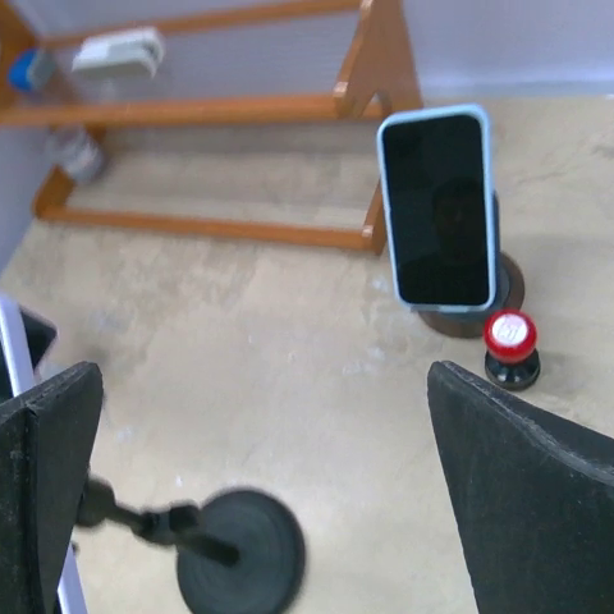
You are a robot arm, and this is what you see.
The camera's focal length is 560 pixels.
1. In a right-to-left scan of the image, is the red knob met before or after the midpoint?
Before
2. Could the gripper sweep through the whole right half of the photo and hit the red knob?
Yes
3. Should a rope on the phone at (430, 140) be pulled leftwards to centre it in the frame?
Yes
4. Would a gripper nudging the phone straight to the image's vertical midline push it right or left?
Left
